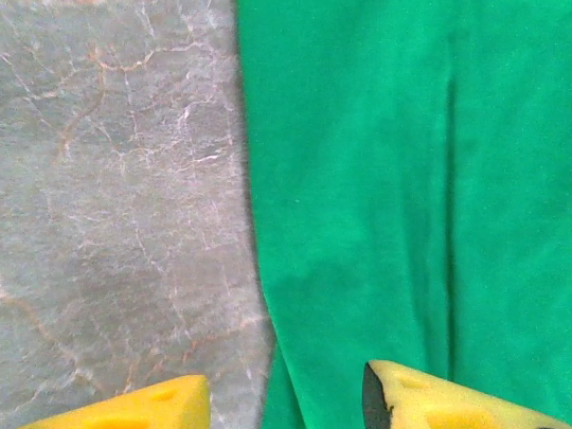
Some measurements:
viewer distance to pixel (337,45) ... 7 inches.
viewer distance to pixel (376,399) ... 3 inches.
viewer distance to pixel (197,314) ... 6 inches.
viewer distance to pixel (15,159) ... 6 inches.
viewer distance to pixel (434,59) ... 8 inches.
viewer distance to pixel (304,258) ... 7 inches.
